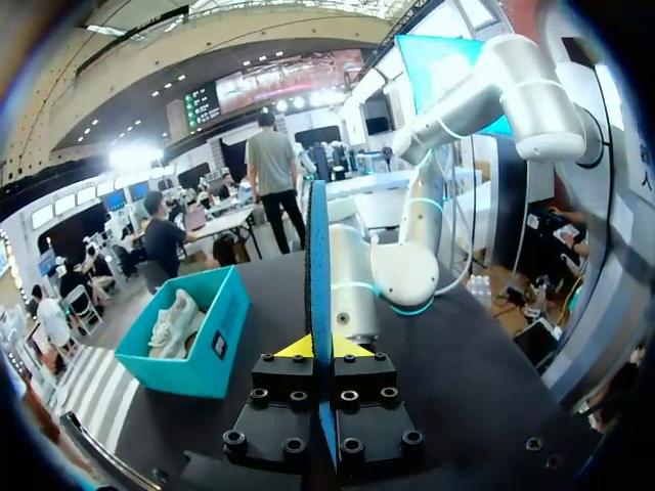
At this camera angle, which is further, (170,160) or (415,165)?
(170,160)

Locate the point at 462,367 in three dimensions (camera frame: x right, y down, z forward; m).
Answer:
(0.269, 0.231, 0.319)

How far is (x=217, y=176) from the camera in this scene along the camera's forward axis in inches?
192.34

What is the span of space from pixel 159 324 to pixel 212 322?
22.0cm

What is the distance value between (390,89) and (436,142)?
16.897 feet

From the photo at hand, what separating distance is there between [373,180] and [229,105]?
5.252 metres

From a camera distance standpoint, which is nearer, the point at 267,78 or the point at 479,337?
the point at 479,337

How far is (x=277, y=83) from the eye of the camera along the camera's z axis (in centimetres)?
456.5

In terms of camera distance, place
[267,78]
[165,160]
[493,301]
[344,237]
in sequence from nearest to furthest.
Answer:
[344,237], [493,301], [267,78], [165,160]

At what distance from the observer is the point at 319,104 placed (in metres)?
5.164

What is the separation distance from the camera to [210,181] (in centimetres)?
480.0

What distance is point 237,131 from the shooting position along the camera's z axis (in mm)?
5257

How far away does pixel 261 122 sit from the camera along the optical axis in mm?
1885

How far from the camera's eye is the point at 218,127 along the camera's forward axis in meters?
5.047

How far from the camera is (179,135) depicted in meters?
4.639

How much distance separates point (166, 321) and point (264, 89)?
20.842ft

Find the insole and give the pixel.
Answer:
[320,260]

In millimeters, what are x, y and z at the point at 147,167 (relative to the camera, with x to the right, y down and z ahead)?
(-5414, -2540, 4568)
